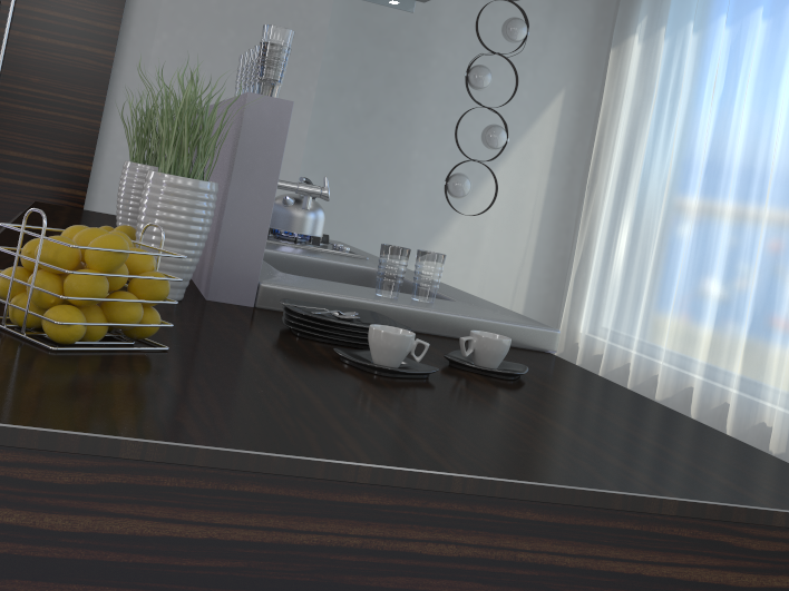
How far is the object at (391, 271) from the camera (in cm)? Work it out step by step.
Edges: (396, 245), (387, 298)
Real span ≈ 12.5 cm
Span in pixels = √((396 − 387)² + (298 − 245)²) = 54 px
Focal length ≈ 990 px
Depth = focal length × real span ÷ span in pixels = 990 × 12.5 ÷ 54 = 229.2 cm
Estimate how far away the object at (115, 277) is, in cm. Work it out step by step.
Edges: (124, 264), (109, 292)
Real span ≈ 4.6 cm
Span in pixels = √((124 − 109)² + (292 − 264)²) = 32 px
Depth = focal length × real span ÷ span in pixels = 990 × 4.6 ÷ 32 = 142.3 cm
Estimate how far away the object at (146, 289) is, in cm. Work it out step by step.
Edges: (127, 287), (169, 287)
Real span ≈ 6.2 cm
Span in pixels = 169 − 127 = 42 px
Depth = focal length × real span ÷ span in pixels = 990 × 6.2 ÷ 42 = 146.1 cm
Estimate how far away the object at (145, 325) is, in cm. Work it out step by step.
Edges: (155, 308), (129, 337)
Real span ≈ 5.7 cm
Span in pixels = √((155 − 129)² + (337 − 308)²) = 39 px
Depth = focal length × real span ÷ span in pixels = 990 × 5.7 ÷ 39 = 144.7 cm
